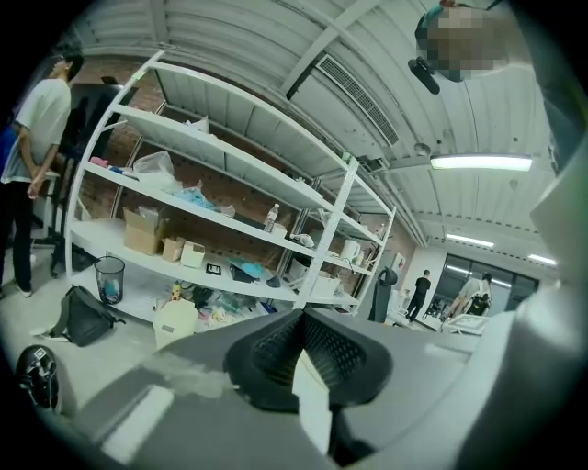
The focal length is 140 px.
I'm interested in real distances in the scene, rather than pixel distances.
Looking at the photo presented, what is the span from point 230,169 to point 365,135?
1576mm

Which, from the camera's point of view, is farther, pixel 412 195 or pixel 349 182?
pixel 412 195

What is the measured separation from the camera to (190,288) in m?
1.06

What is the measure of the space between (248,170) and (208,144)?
37.5 centimetres

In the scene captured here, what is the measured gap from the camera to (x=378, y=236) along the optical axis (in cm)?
166.3

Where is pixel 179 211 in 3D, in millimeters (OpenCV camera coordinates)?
(-1149, -257, 1097)

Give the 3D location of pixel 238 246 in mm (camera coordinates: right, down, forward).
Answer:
(-649, 94, 1442)

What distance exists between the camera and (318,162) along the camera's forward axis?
1267 mm

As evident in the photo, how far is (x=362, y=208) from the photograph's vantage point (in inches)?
74.96

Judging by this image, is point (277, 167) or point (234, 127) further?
point (277, 167)

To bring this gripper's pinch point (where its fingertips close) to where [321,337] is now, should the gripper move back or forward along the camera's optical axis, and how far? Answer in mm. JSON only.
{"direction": "back", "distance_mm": 25}

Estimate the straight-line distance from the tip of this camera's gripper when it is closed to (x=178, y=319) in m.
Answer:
0.90

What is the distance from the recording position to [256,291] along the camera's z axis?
966mm

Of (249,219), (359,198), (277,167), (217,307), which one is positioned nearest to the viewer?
(249,219)

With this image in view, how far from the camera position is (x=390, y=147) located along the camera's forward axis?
5.496 feet

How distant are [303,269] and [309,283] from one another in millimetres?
320

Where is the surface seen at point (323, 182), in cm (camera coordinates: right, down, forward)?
(32.7, -70.5, 166.3)

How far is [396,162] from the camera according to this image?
1771 millimetres

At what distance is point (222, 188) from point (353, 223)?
135.4cm

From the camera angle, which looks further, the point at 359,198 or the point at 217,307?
the point at 359,198

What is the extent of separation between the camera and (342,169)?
1221 mm

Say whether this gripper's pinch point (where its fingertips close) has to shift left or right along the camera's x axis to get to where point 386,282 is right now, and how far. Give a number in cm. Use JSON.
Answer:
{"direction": "right", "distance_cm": 79.6}

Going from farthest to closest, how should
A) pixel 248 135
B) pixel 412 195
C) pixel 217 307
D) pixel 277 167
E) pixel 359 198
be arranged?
pixel 412 195 → pixel 359 198 → pixel 277 167 → pixel 248 135 → pixel 217 307

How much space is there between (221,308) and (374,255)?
2.14 metres

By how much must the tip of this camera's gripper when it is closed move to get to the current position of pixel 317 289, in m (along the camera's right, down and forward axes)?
(0.176, 0.437, 1.148)

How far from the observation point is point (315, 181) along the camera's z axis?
166.4 centimetres

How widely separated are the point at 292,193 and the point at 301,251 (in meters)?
0.51
